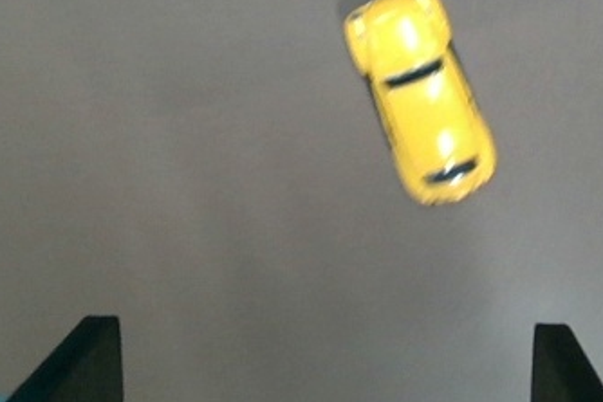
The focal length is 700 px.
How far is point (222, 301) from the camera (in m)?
0.375
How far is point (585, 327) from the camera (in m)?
0.378
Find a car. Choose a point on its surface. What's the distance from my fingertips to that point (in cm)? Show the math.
Where the fingertips would meet: at (328, 361), depth ~ 16.4 cm
Car: at (419, 96), depth ~ 32.1 cm
Forward = object depth - fingertip depth = 32.1 - 16.4 = 15.7 cm
Right of the fingertips ~ 3.2 cm
Down from the fingertips ~ -6.3 cm
Total distance = sqrt(forward**2 + right**2 + down**2) = sqrt(15.7**2 + 3.2**2 + (-6.3)**2) = 17.2 cm
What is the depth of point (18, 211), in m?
0.366
